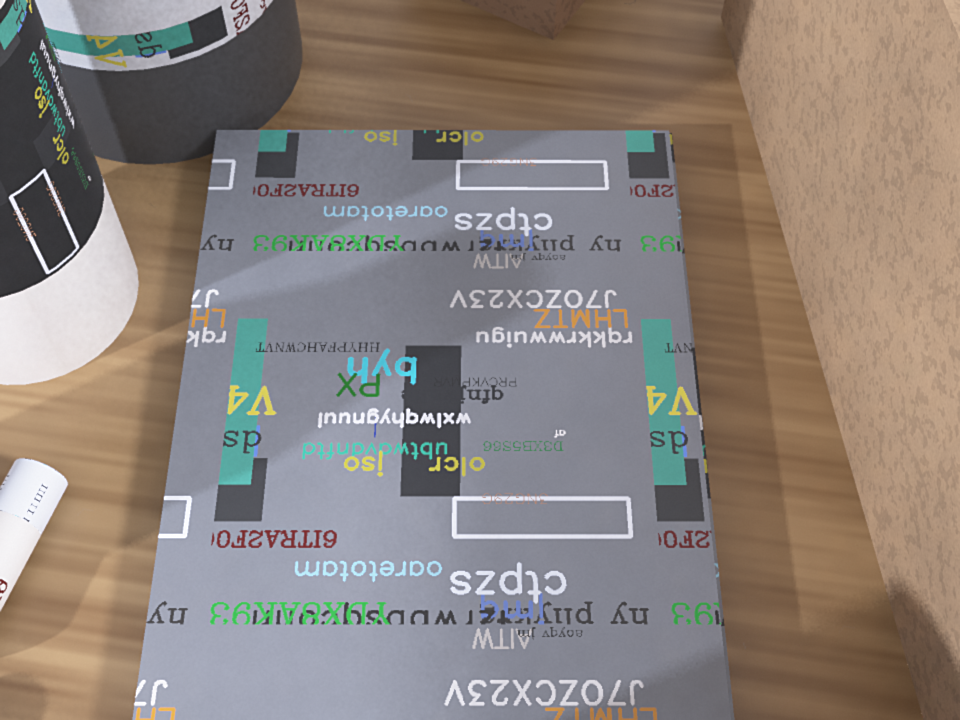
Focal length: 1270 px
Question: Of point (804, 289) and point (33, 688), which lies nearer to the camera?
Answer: point (33, 688)

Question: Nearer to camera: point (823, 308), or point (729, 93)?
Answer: point (823, 308)

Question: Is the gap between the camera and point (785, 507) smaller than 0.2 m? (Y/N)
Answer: N.

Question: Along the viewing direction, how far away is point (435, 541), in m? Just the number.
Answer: 0.312

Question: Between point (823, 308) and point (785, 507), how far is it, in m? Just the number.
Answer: 0.057

